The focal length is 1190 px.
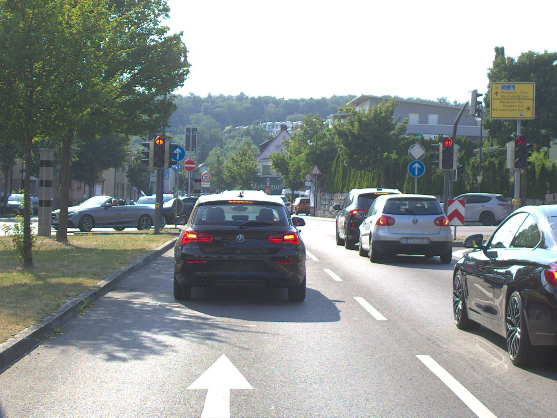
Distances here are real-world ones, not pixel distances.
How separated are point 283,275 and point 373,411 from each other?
713 centimetres

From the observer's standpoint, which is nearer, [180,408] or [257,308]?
[180,408]

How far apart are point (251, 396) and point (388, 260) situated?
16.9m

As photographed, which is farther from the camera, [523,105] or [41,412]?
[523,105]

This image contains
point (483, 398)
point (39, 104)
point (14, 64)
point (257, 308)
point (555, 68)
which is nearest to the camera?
point (483, 398)

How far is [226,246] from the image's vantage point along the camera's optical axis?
601 inches

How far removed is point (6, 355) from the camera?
967 centimetres

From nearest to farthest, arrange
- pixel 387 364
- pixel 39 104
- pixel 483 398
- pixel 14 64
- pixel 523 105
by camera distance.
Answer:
pixel 483 398, pixel 387 364, pixel 14 64, pixel 39 104, pixel 523 105

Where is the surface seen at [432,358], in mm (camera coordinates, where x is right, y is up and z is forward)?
(1399, -1345, 10863)

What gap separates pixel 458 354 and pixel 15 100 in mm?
9700

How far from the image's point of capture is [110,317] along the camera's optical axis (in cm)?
1387

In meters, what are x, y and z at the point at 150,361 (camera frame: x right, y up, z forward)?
(-1.11, -1.30, 10.28)

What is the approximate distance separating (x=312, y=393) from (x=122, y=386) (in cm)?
144

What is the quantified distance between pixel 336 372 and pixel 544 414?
215 cm

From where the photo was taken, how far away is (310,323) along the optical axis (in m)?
13.6

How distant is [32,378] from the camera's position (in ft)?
30.8

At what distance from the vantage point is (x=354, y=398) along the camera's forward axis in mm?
8825

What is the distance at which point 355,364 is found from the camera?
34.0ft

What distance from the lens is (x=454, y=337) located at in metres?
12.5

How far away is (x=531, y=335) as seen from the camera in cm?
999

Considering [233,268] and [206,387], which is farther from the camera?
[233,268]

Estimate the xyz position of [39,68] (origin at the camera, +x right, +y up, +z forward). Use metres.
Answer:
(-3.74, 2.19, 18.59)

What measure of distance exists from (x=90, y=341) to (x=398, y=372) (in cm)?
331
